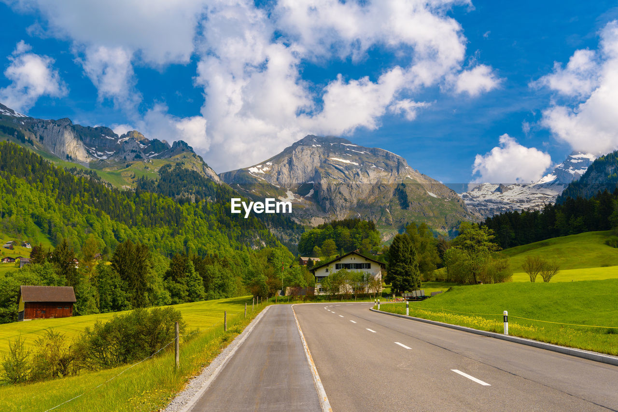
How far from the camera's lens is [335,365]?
11641mm

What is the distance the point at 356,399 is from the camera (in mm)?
7750

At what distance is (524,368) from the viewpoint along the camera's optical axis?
10352 mm

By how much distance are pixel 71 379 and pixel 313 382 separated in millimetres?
16855

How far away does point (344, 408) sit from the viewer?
7160 millimetres

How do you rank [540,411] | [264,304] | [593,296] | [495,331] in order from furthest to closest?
[264,304], [593,296], [495,331], [540,411]

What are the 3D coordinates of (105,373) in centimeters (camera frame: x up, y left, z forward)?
(-880, 1068, 1945)

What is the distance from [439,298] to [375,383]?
43.1m

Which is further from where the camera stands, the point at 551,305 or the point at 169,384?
the point at 551,305

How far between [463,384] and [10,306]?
93148mm

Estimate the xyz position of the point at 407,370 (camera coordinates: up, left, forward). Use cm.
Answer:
(-464, -279, 1047)

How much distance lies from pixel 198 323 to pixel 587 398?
150 ft

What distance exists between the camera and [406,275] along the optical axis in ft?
255

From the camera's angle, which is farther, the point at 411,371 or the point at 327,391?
the point at 411,371

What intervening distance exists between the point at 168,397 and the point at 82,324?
53231 mm

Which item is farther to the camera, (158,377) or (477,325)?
(477,325)

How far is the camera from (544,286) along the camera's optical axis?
39.5 metres

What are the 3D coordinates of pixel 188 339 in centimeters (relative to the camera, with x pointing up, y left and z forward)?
(-919, 829, 2542)

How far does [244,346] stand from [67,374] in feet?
49.7

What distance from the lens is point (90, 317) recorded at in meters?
64.1

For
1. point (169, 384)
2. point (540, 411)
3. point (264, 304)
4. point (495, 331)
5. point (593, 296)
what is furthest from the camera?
point (264, 304)

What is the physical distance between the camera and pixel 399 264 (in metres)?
78.4

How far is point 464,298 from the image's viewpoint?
142ft
